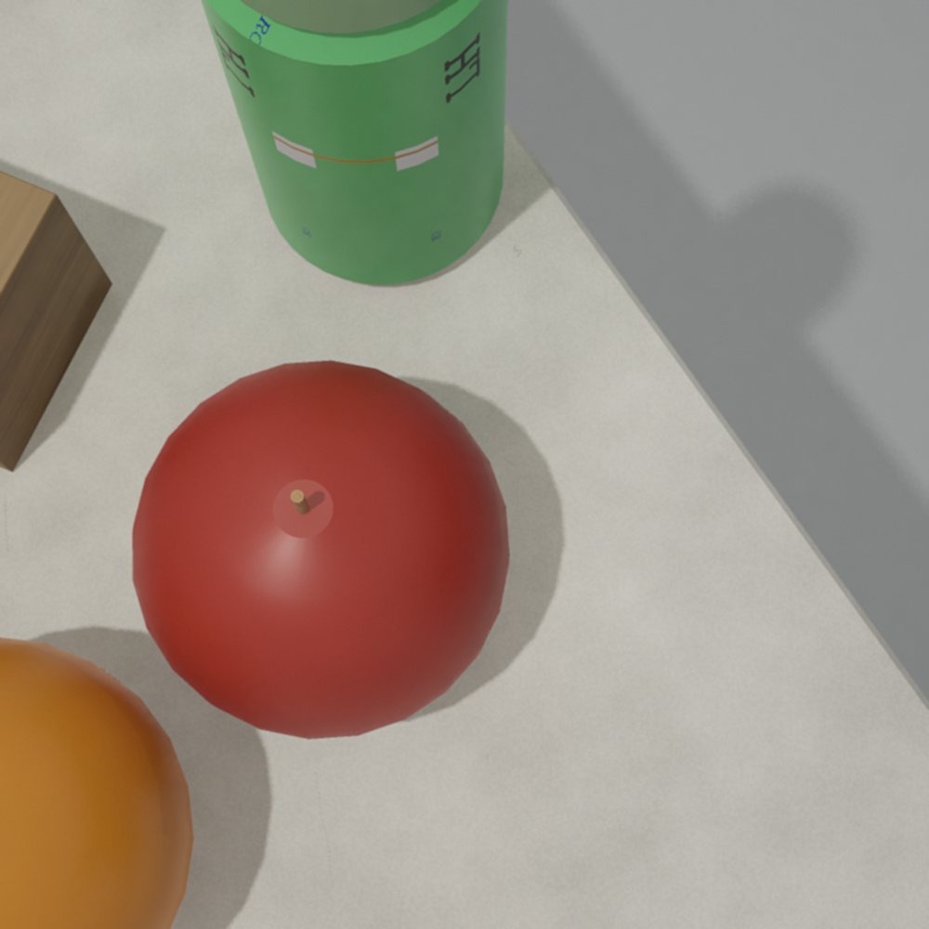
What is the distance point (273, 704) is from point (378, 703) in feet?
0.069

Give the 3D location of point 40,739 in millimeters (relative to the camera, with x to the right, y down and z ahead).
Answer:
(-81, 52, 297)

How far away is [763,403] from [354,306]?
2.246 ft

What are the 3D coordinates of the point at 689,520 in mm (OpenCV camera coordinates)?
(55, 14, 379)

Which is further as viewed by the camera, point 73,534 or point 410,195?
point 73,534

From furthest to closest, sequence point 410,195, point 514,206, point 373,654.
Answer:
point 514,206, point 410,195, point 373,654

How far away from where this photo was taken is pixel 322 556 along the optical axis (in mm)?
302

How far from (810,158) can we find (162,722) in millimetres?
829

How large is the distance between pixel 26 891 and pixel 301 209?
0.524ft

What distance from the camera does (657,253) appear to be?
1.069 meters

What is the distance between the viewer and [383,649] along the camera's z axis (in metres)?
0.307

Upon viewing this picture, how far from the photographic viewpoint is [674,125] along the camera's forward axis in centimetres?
109.3

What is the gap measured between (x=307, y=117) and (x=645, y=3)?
2.848 ft

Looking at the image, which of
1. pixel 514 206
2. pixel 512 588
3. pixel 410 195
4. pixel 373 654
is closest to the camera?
pixel 373 654

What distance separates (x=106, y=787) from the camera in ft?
0.984

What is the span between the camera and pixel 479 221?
1.254ft

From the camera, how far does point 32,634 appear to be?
0.374 metres

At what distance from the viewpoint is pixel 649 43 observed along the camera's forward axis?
111.0 cm

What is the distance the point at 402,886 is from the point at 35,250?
16.6 cm

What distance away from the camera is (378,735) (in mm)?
367

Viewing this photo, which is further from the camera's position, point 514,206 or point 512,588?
point 514,206

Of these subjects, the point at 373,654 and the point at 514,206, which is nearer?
the point at 373,654

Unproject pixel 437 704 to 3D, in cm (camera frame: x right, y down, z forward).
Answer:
(-0.6, 5.7, 36.8)
